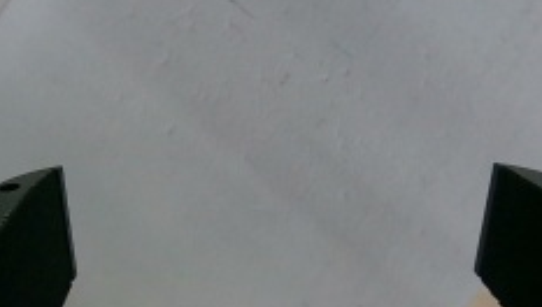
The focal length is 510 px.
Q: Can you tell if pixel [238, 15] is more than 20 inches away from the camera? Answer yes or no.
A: No
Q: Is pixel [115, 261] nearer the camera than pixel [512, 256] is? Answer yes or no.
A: No
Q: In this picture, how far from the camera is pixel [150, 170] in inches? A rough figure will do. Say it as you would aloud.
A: Ten inches
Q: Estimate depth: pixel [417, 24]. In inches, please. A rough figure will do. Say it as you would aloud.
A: Ten inches
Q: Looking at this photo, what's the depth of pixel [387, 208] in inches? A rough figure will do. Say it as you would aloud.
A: Ten inches
